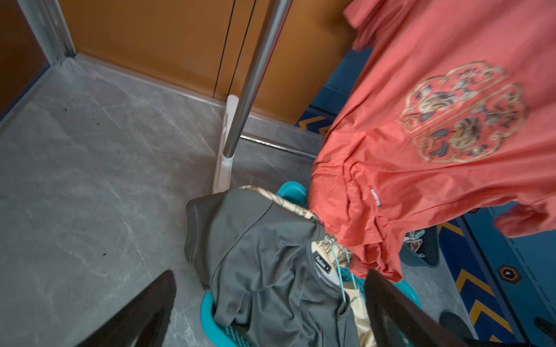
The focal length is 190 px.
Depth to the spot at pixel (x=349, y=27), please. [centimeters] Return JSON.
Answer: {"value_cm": 43.2}
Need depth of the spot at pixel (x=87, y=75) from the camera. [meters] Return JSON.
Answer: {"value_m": 0.426}
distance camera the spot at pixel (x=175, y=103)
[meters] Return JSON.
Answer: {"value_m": 0.489}
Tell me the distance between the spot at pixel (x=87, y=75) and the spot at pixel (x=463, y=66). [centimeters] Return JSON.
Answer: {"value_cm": 70.5}
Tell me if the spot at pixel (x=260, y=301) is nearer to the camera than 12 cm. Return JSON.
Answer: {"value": false}
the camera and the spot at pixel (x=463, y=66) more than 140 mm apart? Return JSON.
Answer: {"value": true}
